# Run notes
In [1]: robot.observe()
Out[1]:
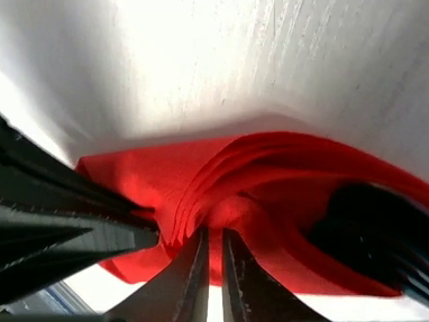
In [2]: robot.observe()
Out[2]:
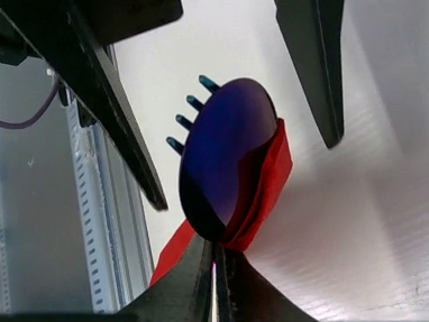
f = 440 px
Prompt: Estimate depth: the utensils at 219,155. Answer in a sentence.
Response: The utensils at 219,155 lies at roughly 4.8 inches from the camera.

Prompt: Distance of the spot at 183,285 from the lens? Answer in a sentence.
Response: In camera coordinates, the spot at 183,285 has a depth of 3.7 inches.

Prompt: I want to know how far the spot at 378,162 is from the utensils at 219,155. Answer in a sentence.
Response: From the spot at 378,162 to the utensils at 219,155 it is 5.0 inches.

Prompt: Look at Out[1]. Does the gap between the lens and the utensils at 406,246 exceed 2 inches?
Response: yes

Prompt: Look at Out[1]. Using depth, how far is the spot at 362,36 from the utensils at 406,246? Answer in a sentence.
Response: The real-world distance between the spot at 362,36 and the utensils at 406,246 is approximately 2.1 inches.

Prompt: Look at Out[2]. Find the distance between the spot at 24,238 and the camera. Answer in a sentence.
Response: Relative to the camera, the spot at 24,238 sits at a depth of 26.0 inches.

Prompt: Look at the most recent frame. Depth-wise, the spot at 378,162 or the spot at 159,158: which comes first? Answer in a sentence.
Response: Out of the spot at 378,162 and the spot at 159,158, closest to the camera is the spot at 378,162.

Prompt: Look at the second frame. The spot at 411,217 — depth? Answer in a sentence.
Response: Looking through the camera, the spot at 411,217 is about 8.1 inches away.

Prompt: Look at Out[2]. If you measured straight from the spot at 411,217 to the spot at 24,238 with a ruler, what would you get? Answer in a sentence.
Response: The spot at 411,217 and the spot at 24,238 are 23.7 inches apart.

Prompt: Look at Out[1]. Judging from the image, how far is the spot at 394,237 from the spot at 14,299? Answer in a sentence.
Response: In the real scene, the spot at 394,237 and the spot at 14,299 are separated by 6.0 inches, point to point.

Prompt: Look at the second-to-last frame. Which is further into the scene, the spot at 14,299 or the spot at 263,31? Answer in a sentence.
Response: Seen from the camera, of the spot at 14,299 and the spot at 263,31 the further one is the spot at 14,299.

